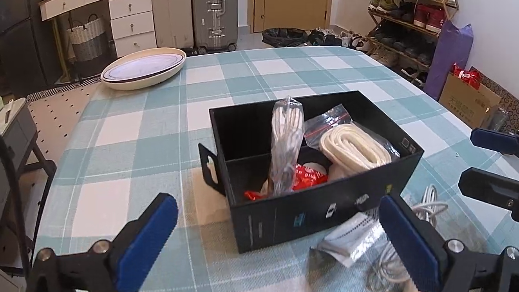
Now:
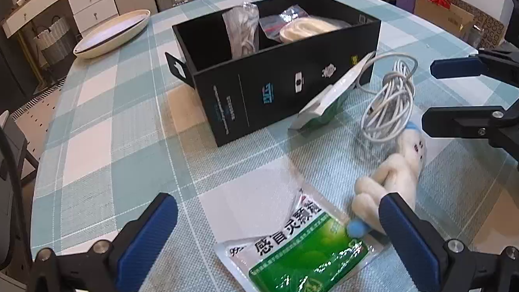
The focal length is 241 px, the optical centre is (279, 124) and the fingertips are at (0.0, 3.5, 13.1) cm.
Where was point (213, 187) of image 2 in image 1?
out of view
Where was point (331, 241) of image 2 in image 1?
out of view
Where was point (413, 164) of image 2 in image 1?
out of view
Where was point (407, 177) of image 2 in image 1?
out of view
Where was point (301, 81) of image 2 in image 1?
[334, 209]
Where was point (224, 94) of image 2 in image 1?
[257, 220]
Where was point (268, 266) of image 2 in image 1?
out of view
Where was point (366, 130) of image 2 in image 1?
[382, 265]
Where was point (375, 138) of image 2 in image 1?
[388, 277]
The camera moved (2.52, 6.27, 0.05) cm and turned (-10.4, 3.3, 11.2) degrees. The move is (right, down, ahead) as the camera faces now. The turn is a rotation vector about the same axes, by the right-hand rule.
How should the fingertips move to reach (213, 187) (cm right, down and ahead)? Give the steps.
In image 1: out of view, so can't triangulate
Depth ≈ 17.2 cm
Right of the camera ≈ -5.0 cm
Down from the camera ≈ 4.7 cm
Offset = (right, down, depth) − fingertips = (-5.0, 4.7, 17.2) − (0.0, 3.5, 13.1) = (-5.0, 1.2, 4.1) cm
Between the fingers? no
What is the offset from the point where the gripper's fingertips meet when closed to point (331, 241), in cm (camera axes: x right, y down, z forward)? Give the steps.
In image 1: out of view, so can't triangulate
Depth ≈ 13.0 cm
Right of the camera ≈ 3.1 cm
Down from the camera ≈ 7.0 cm
Offset = (right, down, depth) − fingertips = (3.1, 7.0, 13.0) − (0.0, 3.5, 13.1) = (3.1, 3.5, -0.1) cm
Between the fingers? no
